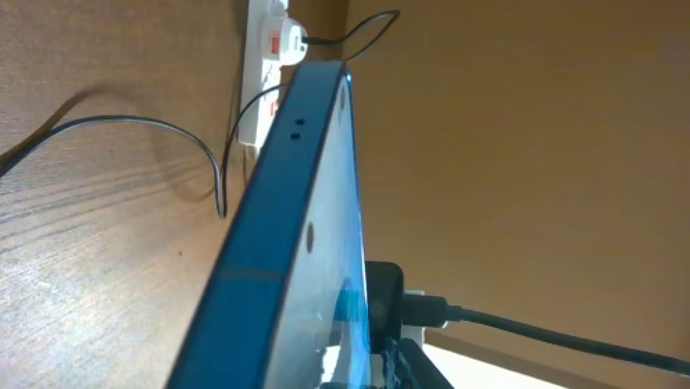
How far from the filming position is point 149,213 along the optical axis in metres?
0.410

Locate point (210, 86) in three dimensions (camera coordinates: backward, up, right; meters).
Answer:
(-0.464, 0.110, -0.138)

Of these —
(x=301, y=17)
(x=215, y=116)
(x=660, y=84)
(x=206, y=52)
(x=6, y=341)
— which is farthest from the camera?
(x=660, y=84)

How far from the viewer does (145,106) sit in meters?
0.376

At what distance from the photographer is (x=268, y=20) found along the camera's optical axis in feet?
1.633

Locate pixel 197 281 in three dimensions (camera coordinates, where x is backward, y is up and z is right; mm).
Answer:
(-520, -100, -170)

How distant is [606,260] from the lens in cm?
80.1

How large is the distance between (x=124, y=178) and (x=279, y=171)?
0.340 m

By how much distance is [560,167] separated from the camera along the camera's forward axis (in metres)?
0.790

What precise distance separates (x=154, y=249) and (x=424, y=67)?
0.589 metres

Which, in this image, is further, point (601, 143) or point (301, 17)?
point (601, 143)

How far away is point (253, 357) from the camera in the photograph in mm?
49

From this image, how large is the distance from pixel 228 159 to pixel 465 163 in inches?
18.73

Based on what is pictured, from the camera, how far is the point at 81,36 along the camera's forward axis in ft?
0.990

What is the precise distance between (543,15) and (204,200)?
62.8cm

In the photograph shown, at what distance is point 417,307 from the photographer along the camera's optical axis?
0.725 ft

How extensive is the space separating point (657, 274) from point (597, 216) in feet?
0.477

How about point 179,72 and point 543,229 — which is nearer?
point 179,72

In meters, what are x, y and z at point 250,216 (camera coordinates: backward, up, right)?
(-0.066, -0.003, -0.014)

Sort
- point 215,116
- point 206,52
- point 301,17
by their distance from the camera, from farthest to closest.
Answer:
point 301,17 > point 215,116 > point 206,52

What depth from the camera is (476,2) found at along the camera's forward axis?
0.779 meters

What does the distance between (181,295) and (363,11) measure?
2.016 ft

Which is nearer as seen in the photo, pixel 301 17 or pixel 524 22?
pixel 301 17
